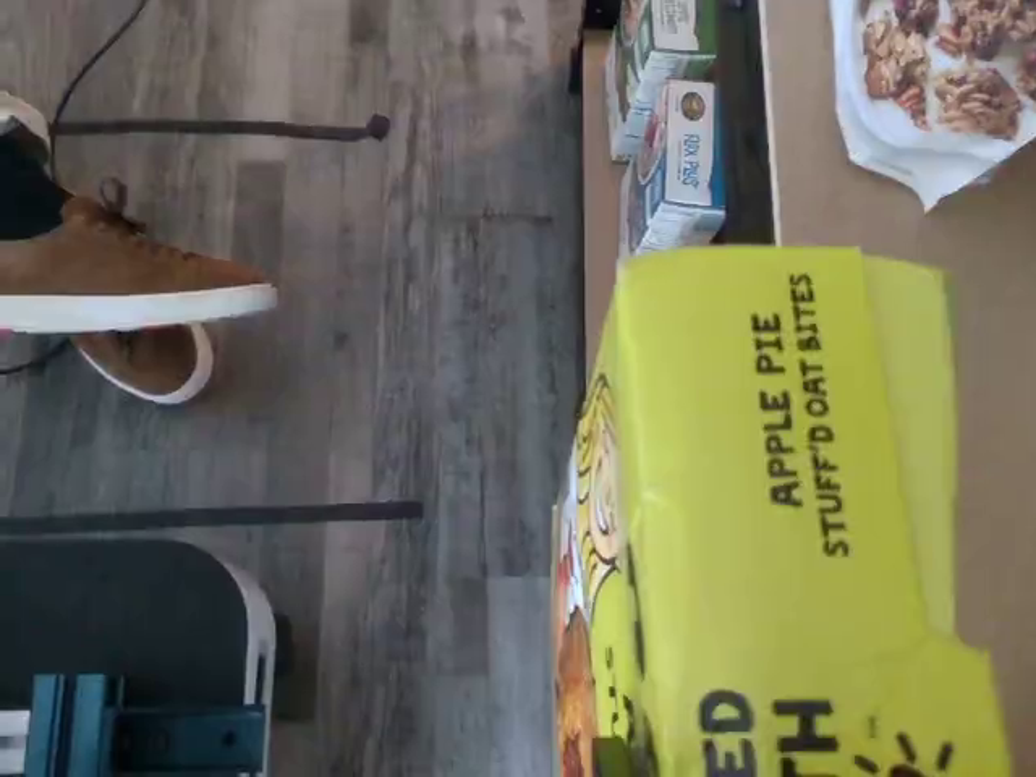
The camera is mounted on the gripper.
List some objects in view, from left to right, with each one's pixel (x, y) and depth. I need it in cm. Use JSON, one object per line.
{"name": "brown shoe", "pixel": [93, 272], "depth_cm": 89.9}
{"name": "brown shoe", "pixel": [170, 365], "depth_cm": 102.5}
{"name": "green and white box", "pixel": [653, 42], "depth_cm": 89.6}
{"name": "green and white box", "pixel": [672, 195], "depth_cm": 86.3}
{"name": "nut cluster", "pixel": [899, 63], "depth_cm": 33.1}
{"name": "nut cluster", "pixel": [972, 99], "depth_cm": 31.5}

